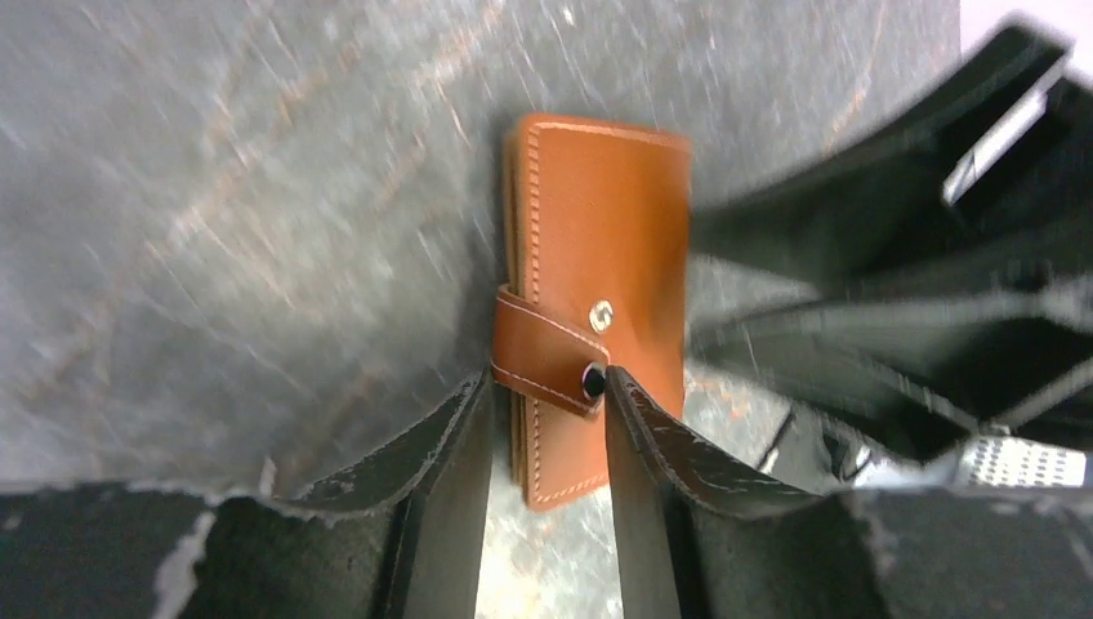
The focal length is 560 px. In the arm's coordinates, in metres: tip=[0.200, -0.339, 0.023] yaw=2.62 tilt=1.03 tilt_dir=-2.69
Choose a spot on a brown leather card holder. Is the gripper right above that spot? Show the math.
Brown leather card holder: at (597, 174)
Where the gripper would land: (548, 380)
Error right in the picture ≈ 0.014 m
Error up in the picture ≈ 0.054 m
Picture right, in the arm's axes = (cos(yaw), sin(yaw)) = (cos(2.62), sin(2.62)) = (-0.867, 0.498)
Picture up, in the arm's axes = (-sin(yaw), cos(yaw)) = (-0.498, -0.867)
Move = error right * picture right + error up * picture up = 0.014 * (-0.867, 0.498) + 0.054 * (-0.498, -0.867) = (-0.039, -0.040) m
Target = tip + move = (0.200, -0.339) + (-0.039, -0.040) = (0.161, -0.379) m
Distance to move = sqrt((-0.039)^2 + (-0.040)^2) = 0.056 m
Lined up (within 0.02 m)? 0.056 >= 0.02, so no
